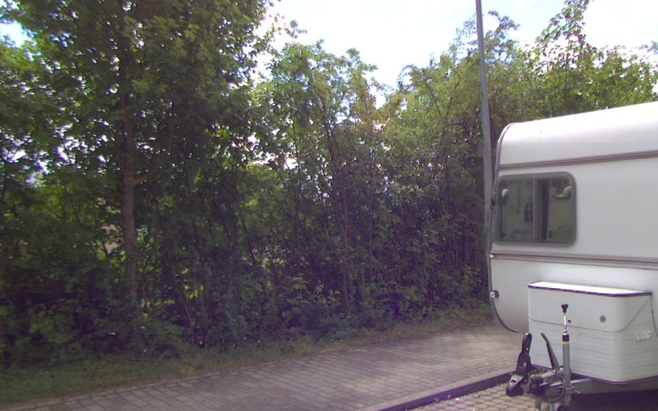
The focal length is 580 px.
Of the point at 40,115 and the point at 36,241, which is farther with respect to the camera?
the point at 40,115

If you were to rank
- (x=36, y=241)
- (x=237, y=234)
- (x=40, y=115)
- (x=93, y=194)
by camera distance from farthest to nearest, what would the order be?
(x=237, y=234)
(x=93, y=194)
(x=40, y=115)
(x=36, y=241)

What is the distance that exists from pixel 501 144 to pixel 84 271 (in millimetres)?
4482

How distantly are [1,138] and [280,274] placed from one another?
3836 millimetres

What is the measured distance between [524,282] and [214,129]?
4.10m

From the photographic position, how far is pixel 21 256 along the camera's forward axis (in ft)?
20.7

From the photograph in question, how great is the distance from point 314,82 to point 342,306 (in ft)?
9.63

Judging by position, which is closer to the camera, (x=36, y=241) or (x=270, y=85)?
(x=36, y=241)

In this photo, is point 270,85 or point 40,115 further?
point 270,85

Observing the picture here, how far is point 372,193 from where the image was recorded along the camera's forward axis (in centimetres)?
855

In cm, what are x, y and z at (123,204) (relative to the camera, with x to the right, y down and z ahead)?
(-222, -1, 647)

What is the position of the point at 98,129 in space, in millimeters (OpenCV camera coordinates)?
(-2572, -822, 6723)

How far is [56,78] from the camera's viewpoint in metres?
6.45

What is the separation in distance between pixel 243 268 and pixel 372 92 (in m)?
3.25

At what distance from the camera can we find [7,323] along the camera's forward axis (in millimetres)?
5961

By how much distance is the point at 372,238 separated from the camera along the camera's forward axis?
842 cm

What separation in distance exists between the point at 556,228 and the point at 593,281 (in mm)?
592

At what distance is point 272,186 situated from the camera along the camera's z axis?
7845 mm

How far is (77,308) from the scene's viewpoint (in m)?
6.21

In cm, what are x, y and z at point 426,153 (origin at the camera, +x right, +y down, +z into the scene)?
(153, -79, 909)

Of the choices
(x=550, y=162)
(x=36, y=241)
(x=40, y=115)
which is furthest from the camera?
(x=40, y=115)

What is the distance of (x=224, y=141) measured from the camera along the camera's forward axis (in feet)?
25.1

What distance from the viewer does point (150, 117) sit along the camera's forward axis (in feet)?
22.9
